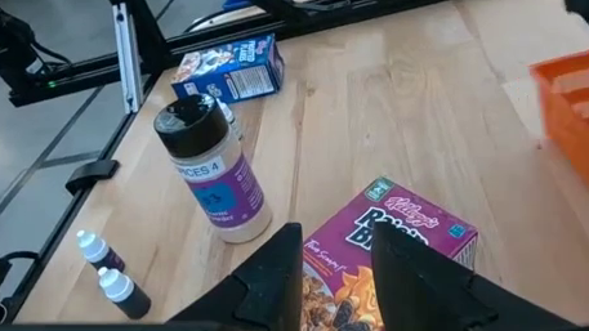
- how far is the black-lidded spice jar at (213, 165) off the gripper centerline, left or right? Measure in cm.
- left by 6.4 cm
- how far is the purple cereal box at (342, 250) off the gripper centerline, left or right? Measure in cm.
- right by 1.7 cm
- For pointing straight at the purple cereal box at (342, 250), is the needed shift up or down in the camera frame?
- down
